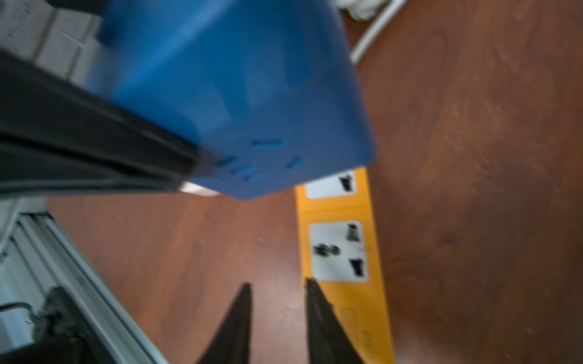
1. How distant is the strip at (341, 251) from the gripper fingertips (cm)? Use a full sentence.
Distance from the claw tips to the strip at (341, 251) is estimated at 4.7 cm.
